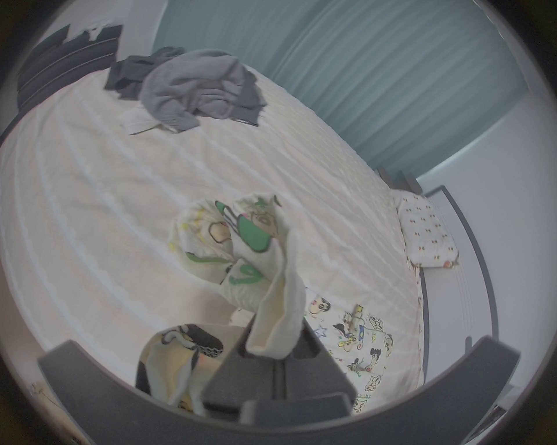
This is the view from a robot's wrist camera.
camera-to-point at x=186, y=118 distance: 252 millimetres
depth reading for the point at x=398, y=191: 968 millimetres
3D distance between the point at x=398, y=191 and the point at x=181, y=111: 1363 millimetres
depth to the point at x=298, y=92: 1013 millimetres
